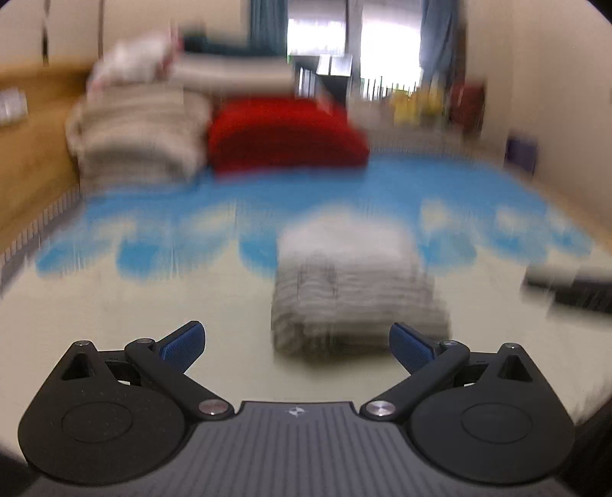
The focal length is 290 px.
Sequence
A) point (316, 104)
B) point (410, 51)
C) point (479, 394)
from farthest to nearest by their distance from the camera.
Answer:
point (410, 51) → point (316, 104) → point (479, 394)

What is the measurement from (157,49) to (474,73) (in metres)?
1.81

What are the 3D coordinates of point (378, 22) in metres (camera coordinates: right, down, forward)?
(0.650, -1.918, 1.678)

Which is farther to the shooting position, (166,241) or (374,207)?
(374,207)

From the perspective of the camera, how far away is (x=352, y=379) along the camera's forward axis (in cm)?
35.1

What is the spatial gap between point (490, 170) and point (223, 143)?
54.57 inches

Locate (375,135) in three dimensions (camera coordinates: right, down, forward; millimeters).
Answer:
(409, -652, 1403)

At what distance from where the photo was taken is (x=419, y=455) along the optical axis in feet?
0.14

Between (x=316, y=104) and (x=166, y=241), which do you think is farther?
(x=316, y=104)

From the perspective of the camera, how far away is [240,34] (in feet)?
3.52

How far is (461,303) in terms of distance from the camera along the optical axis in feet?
1.53

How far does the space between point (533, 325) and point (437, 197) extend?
24.16 inches

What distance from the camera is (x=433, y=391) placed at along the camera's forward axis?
0.219 feet

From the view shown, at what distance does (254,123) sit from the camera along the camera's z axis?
2.773 feet

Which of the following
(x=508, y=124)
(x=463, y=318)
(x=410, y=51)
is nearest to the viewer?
(x=463, y=318)

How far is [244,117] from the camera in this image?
2.842 feet

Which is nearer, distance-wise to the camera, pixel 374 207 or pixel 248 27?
pixel 374 207

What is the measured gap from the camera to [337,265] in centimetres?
43.6

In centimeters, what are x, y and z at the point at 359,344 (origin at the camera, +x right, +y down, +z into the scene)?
(7.6, 11.1, 34.5)

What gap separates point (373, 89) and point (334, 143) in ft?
5.08

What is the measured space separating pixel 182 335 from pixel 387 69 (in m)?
2.53

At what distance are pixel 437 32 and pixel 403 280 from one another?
2230 millimetres

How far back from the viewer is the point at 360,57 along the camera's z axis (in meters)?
1.86
